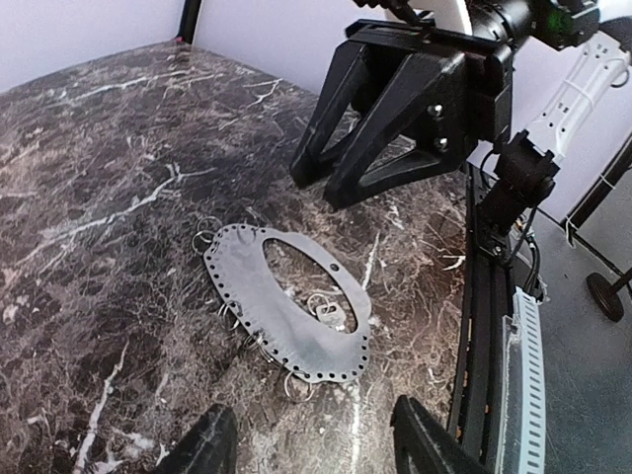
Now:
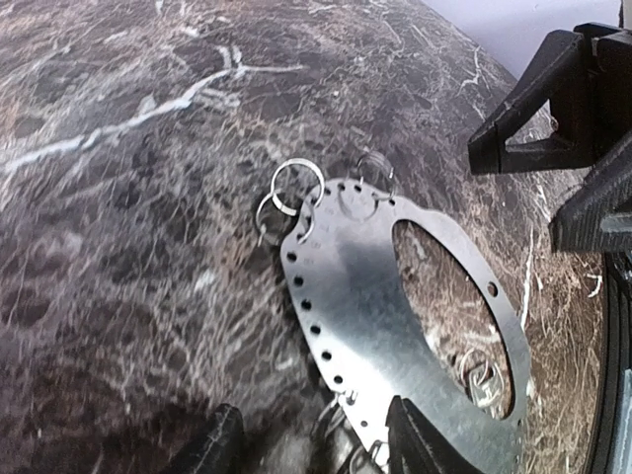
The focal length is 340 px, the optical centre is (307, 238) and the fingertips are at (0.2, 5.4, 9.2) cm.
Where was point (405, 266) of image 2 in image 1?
[271, 260]
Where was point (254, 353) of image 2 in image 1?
[194, 297]
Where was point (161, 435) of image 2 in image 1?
[155, 331]
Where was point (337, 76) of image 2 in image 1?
[234, 170]
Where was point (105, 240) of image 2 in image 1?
[125, 259]
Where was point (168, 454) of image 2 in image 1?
[158, 339]
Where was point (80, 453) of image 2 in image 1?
[118, 342]
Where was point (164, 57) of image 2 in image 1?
[138, 174]
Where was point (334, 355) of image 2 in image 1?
[230, 295]
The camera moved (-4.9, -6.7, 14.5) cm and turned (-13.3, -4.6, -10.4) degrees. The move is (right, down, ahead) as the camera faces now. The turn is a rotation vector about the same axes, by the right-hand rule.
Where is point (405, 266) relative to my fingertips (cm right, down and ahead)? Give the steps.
In image 1: (271, 260)
Lens distortion: small
Without the rotation = (271, 260) rotated by (13.3, 4.6, 10.4) degrees = (302, 177)
Parallax in x = 302 - 405 = -103 px
Pixels from centre = 302 - 307 = -5 px
Depth = (focal length * move right - pixels from centre * move ahead) / parallax = (340 * (-4.9) - (-5) * 14.5) / (-103) = (-1666 - (-72.5)) / (-103) = -1593.5 / (-103) = 15.5 cm
Right of the camera = (x - centre x) * depth / focal length = (405 - 307) * 15.5 / 340 = 4.5 cm
Down from the camera = (y - centre y) * depth / focal length = (266 - 238) * 15.5 / 340 = 1.3 cm
From the fingertips = (right, down, depth) - fingertips = (4.5, 1.3, 15.5) - (0.2, 5.4, 9.2) = (4.3, -4.1, 6.3) cm
Is that point where the fingertips would close? no
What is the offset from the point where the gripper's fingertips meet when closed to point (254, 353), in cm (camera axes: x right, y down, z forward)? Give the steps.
In image 1: (194, 297)
Lens distortion: small
Without the rotation = (194, 297) rotated by (13.3, 4.6, 10.4) degrees = (223, 199)
Parallax in y = 199 - 353 = -154 px
Pixels from centre = 199 - 238 = -39 px
Depth = (focal length * move down - pixels from centre * move ahead) / parallax = (340 * (-6.7) - (-39) * 14.5) / (-154) = (-2278 - (-565.5)) / (-154) = -1712.5 / (-154) = 11.1 cm
Right of the camera ~ -1.8 cm
Down from the camera ~ 3.9 cm
From the fingertips = (right, down, depth) - fingertips = (-1.8, 3.9, 11.1) - (0.2, 5.4, 9.2) = (-2.0, -1.5, 1.9) cm
Is that point where the fingertips would close? no
